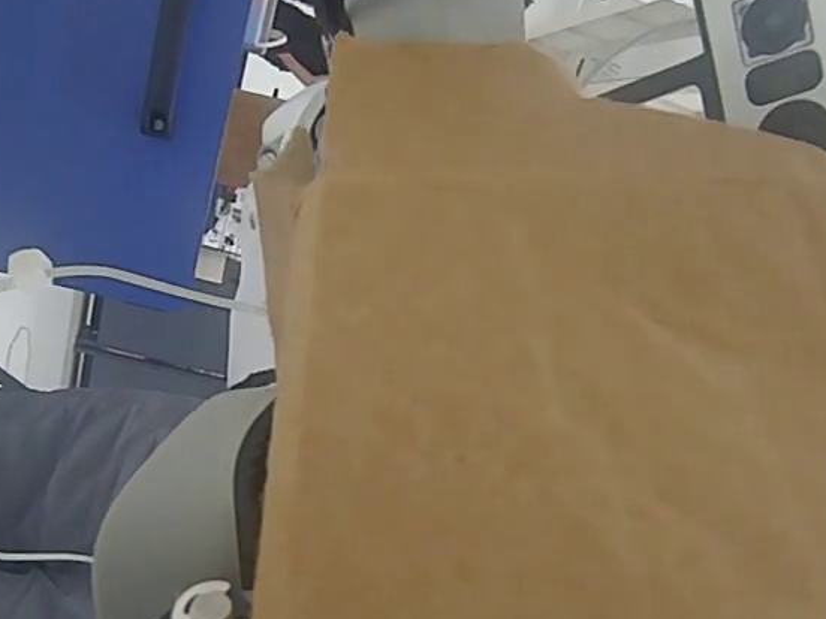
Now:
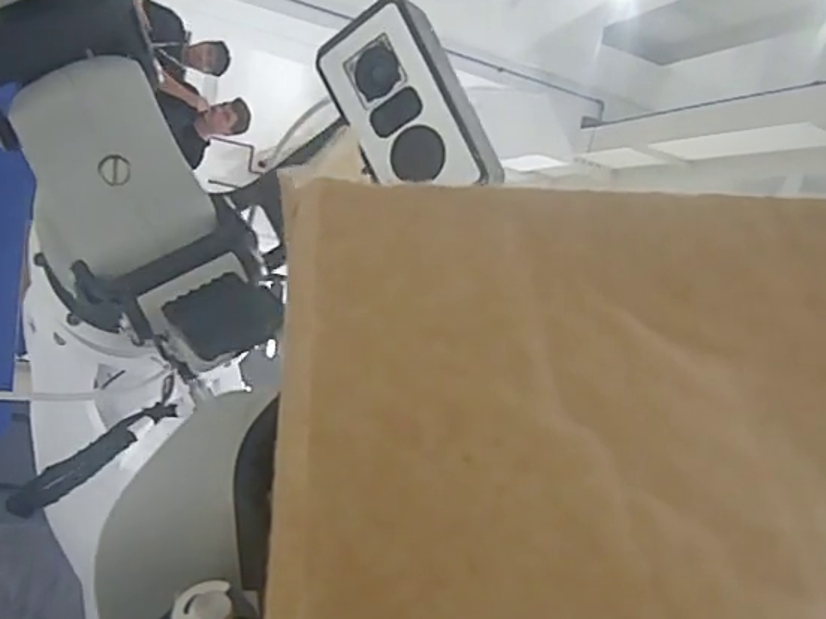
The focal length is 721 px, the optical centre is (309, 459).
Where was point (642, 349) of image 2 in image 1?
moved
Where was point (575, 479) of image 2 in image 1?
moved
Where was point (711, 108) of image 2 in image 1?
out of view
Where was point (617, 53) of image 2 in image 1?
out of view
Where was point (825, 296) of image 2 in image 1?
moved
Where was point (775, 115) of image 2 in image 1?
out of view
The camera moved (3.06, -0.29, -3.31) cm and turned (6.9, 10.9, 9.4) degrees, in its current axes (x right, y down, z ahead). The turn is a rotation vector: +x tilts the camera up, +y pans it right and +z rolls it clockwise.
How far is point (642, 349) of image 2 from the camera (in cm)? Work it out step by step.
Match in image 1: it moved, so can't triangulate
Depth by eye: about 8.2 cm
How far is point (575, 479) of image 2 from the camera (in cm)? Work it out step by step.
Match in image 1: it moved, so can't triangulate
Depth by eye: about 7.3 cm
